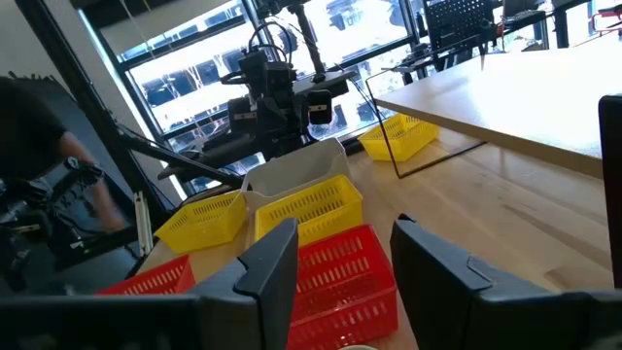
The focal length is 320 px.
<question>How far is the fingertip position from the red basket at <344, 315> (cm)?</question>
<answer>Approximately 18.9 cm.</answer>
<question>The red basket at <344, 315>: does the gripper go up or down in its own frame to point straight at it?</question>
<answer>For pointing at the red basket at <344, 315>, the required vertical shift in the end effector's frame is down.</answer>
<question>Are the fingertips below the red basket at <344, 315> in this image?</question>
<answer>No.</answer>
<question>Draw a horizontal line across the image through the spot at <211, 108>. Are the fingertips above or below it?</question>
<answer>The fingertips appear below the spot at <211, 108> in the image.</answer>
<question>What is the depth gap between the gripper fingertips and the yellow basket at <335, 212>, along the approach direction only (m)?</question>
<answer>0.281 m more.</answer>
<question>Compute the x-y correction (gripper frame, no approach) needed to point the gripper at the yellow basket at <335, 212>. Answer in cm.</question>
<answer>It's 1.4 cm right and 13.7 cm down in the gripper's frame.</answer>
